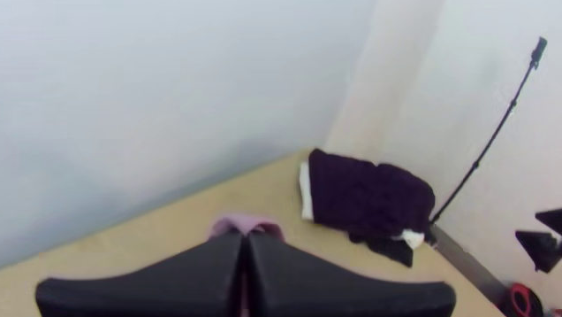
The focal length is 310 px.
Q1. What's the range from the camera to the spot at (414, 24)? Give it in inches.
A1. 48.4

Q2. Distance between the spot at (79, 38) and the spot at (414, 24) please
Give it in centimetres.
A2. 136.3

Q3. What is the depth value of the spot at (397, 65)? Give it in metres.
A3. 1.335

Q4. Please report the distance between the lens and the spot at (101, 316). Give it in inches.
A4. 1.4

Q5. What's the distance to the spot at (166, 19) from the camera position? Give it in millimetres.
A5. 399

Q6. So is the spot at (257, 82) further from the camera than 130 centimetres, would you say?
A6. No

